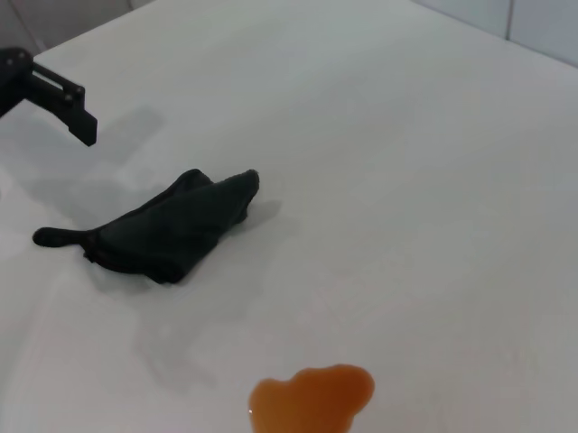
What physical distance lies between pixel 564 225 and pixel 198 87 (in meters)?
0.353

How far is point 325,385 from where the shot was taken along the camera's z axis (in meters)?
0.320

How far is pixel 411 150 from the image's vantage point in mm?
441

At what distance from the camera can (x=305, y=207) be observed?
16.37 inches

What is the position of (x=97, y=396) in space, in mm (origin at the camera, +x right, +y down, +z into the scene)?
(-120, 109, 338)

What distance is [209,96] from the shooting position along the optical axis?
1.744ft

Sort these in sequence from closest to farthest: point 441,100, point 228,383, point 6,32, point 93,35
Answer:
1. point 228,383
2. point 441,100
3. point 93,35
4. point 6,32

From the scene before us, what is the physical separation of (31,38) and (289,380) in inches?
65.92

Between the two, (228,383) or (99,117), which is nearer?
(228,383)

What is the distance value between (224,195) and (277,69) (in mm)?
210

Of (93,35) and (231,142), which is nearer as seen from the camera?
(231,142)

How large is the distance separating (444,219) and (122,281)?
9.22 inches

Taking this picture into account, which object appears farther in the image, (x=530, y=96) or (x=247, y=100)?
(x=247, y=100)

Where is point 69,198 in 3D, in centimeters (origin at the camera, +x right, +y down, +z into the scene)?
(-18.9, -1.7, 46.1)

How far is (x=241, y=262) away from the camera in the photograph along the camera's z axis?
0.389 meters

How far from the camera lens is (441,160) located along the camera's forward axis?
1.406 ft

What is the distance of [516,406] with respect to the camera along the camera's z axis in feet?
0.974

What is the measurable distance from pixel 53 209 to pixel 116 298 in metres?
0.120

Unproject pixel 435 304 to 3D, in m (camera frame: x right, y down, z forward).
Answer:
(0.088, 0.054, 0.345)

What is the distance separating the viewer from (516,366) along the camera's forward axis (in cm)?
31.1

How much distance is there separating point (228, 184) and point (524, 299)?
208 millimetres

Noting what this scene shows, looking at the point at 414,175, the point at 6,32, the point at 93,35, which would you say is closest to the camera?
the point at 414,175

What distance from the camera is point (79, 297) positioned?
390 millimetres
